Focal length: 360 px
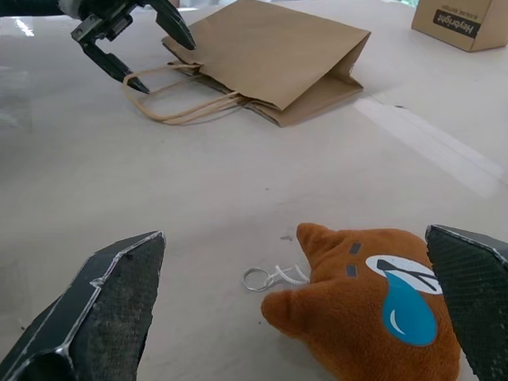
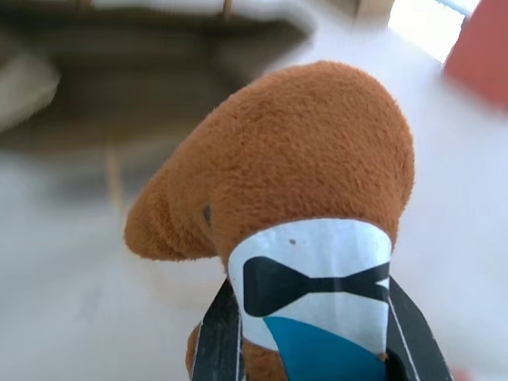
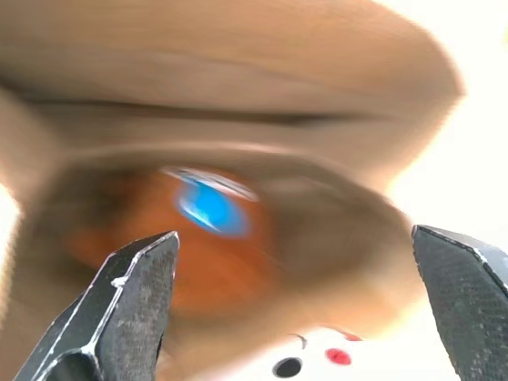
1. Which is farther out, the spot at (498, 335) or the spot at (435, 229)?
It would be the spot at (435, 229).
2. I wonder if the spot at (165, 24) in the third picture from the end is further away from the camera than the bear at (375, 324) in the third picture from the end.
yes
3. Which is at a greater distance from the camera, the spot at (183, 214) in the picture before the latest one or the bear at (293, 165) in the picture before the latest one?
I think the spot at (183, 214) in the picture before the latest one.
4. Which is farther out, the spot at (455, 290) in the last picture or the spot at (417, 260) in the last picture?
That would be the spot at (417, 260) in the last picture.
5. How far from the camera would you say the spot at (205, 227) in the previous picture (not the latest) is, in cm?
I'd say 7 cm.
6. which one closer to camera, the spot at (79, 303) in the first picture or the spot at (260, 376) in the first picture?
The nearer one is the spot at (79, 303) in the first picture.
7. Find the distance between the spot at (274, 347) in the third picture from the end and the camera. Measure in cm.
Depth: 18 cm.
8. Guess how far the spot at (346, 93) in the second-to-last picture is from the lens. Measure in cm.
The depth is 7 cm.
